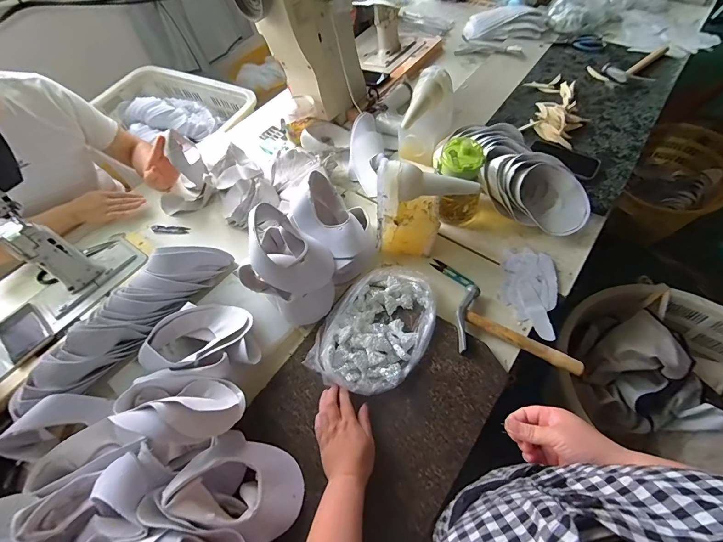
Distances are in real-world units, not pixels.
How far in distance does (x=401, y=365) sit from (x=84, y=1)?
1971mm

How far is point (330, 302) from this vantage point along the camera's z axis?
2.217ft

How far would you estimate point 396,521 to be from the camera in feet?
1.614

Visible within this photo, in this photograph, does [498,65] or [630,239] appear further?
[630,239]

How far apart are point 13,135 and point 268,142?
575 millimetres

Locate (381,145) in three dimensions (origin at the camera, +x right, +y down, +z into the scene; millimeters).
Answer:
(56, -344, 935)

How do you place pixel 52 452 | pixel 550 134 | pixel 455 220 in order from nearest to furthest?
pixel 52 452, pixel 455 220, pixel 550 134

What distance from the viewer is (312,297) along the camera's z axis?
65.7cm

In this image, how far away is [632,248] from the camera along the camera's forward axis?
1.504 meters

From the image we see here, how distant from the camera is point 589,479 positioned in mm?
271

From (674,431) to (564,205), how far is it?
20.76 inches

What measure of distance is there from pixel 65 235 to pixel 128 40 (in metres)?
1.314

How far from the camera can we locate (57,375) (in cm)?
59.9

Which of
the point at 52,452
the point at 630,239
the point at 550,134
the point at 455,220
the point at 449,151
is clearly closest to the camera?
the point at 52,452

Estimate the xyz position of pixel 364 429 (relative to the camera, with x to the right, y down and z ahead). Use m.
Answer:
(0.005, 0.251, 0.539)

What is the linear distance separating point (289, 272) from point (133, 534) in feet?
1.340

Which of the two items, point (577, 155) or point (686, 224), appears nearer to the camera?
point (577, 155)

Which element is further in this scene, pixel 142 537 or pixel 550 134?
pixel 550 134

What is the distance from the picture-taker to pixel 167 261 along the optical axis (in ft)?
2.271

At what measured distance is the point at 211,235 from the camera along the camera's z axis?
84.8 cm

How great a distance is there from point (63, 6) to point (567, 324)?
2.179 m

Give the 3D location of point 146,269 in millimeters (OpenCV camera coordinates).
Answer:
(-428, -3, 682)

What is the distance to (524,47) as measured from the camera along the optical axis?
1120 millimetres
